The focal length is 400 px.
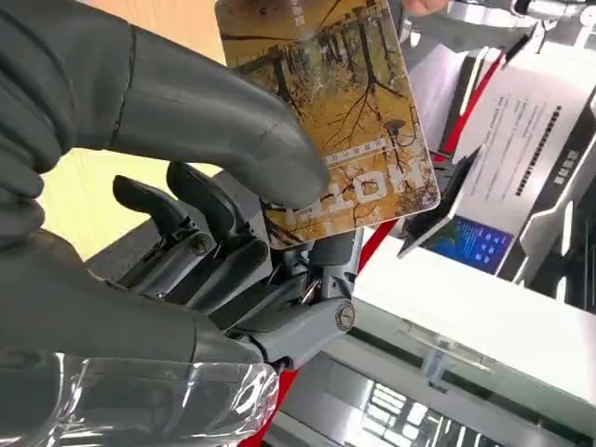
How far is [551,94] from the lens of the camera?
5344mm

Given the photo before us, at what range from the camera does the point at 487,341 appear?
9.792 ft

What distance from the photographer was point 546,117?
548.5 cm

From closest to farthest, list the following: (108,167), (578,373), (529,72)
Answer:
(108,167) → (578,373) → (529,72)

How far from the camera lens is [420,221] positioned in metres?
1.516

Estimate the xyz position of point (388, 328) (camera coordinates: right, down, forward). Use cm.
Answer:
(76.9, 88.4, 335.3)

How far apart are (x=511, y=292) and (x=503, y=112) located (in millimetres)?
3508

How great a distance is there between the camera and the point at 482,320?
3.112 metres

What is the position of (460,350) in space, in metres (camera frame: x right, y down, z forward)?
(1.261, 0.987, 3.039)

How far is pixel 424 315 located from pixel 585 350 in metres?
1.231

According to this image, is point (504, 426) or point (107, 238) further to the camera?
point (504, 426)

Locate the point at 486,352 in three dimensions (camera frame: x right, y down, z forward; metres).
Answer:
(1.411, 0.966, 2.917)

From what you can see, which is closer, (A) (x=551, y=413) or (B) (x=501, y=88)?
(A) (x=551, y=413)

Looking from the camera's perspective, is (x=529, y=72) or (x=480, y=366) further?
(x=529, y=72)

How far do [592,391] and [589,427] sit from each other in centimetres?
33.8

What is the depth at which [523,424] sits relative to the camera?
3176mm

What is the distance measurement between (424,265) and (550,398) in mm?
1365

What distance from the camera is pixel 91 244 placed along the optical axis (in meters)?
0.435

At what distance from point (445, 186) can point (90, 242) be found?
1310 mm

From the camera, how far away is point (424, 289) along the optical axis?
334.7cm

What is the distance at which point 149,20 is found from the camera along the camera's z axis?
15.87 inches

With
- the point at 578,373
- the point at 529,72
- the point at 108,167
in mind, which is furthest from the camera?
the point at 529,72

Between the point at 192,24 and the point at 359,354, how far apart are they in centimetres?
372.9
